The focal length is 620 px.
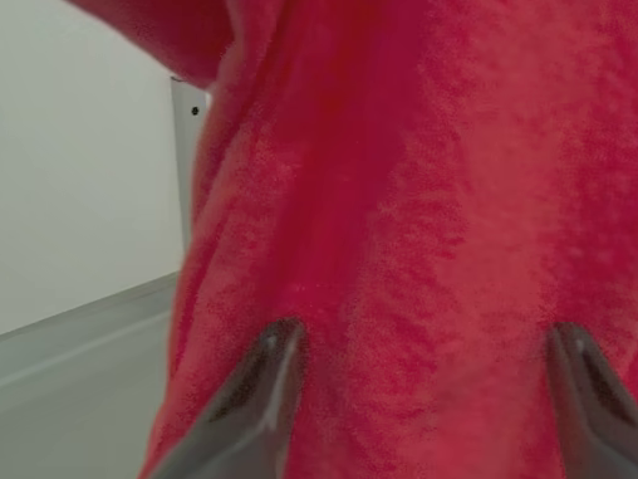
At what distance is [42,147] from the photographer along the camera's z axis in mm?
747

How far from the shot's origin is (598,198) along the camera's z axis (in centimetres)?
10.0

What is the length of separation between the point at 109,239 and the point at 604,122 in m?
0.81

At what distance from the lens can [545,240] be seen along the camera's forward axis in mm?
101

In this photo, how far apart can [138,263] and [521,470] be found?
0.83m

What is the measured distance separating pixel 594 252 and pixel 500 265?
1.8cm

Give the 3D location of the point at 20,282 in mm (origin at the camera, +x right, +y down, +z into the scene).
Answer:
(-342, 52, 775)

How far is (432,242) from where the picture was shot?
0.10 meters

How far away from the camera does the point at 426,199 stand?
0.321ft

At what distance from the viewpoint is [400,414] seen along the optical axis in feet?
0.34

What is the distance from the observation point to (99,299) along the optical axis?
87.2cm

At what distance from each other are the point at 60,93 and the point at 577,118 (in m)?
0.73

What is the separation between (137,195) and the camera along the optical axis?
84.5 centimetres

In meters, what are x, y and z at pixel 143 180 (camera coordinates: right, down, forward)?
(-0.220, -0.073, 0.844)

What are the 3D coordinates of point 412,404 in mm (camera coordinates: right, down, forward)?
(15, 28, 102)

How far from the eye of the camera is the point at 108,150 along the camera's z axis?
802 millimetres
